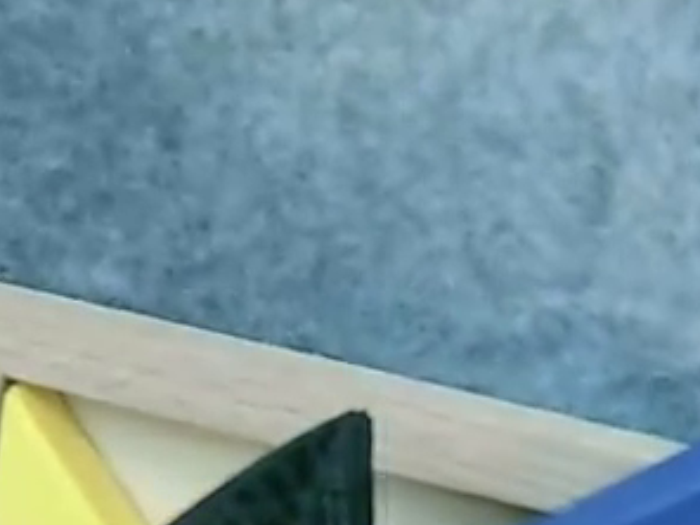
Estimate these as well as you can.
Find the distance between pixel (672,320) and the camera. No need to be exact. The camera is 13 cm from pixel (672,320).
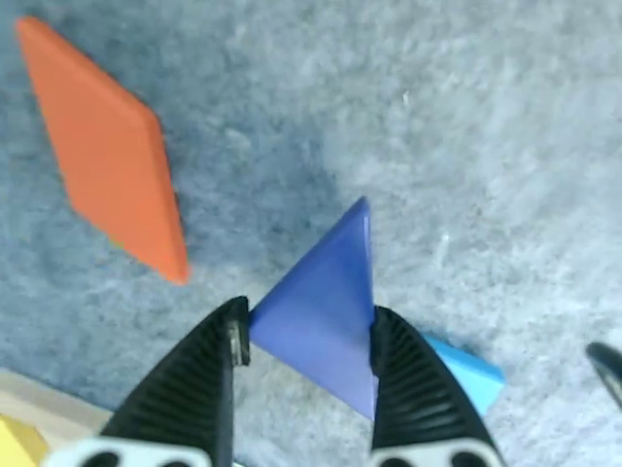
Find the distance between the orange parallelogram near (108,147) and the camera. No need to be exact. The camera is 11 cm from the orange parallelogram near (108,147).
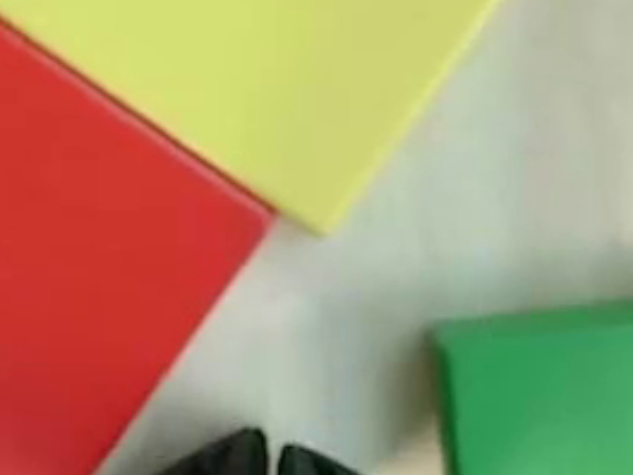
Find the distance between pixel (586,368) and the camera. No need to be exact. The camera is 11 cm from pixel (586,368).
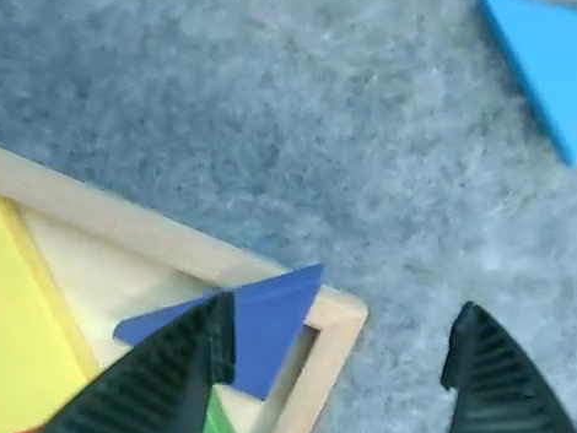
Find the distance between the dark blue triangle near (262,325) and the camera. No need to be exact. The camera is 14 cm from the dark blue triangle near (262,325).
